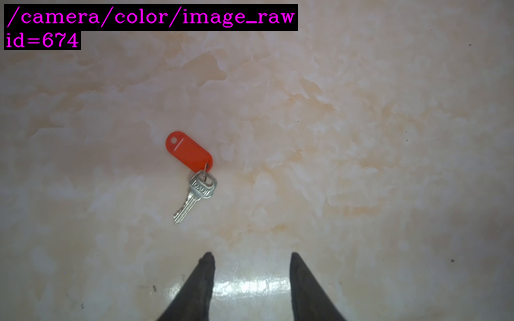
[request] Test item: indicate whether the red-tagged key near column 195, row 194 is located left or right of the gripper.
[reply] Left, I think.
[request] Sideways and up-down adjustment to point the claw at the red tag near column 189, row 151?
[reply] Jog 56 mm to the left and 18 mm up.
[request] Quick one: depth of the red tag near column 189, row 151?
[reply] I'd say 171 mm.
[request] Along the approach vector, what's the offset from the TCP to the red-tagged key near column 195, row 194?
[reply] 82 mm or so.
